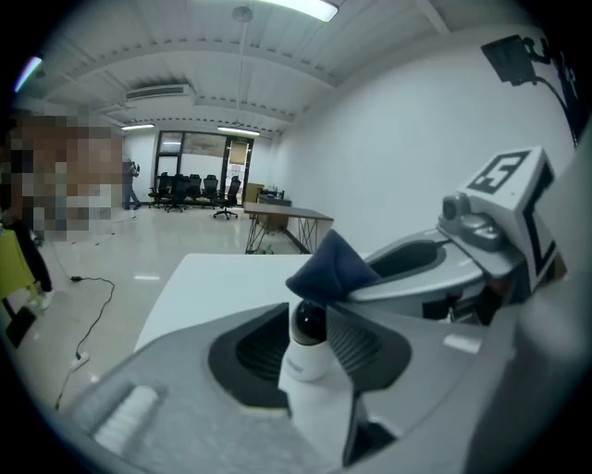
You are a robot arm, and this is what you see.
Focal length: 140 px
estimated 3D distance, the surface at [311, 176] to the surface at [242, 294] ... 217 cm
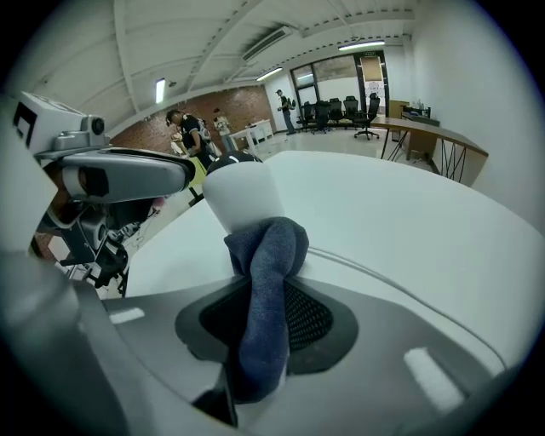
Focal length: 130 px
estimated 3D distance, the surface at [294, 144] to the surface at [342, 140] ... 130 cm
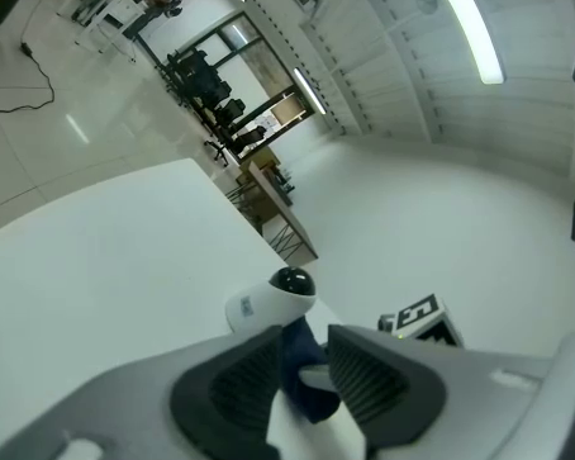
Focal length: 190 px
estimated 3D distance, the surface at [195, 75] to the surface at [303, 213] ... 409 cm
